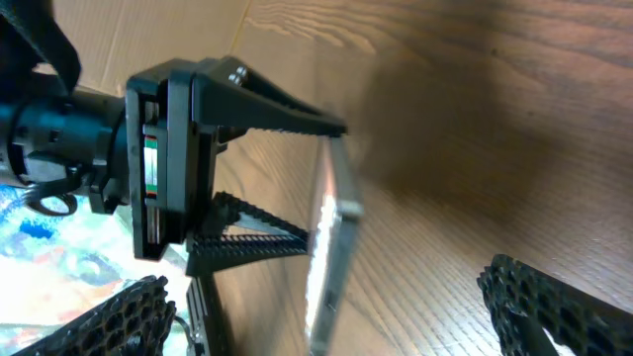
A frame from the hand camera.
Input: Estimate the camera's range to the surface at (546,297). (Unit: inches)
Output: 2.8 inches.
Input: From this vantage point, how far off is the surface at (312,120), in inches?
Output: 6.1 inches.
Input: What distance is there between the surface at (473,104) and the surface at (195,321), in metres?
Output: 0.443 metres.
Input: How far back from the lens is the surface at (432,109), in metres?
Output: 0.234 metres.
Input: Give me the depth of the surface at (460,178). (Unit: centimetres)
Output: 20.4 centimetres.
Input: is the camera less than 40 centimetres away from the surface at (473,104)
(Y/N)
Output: Y.
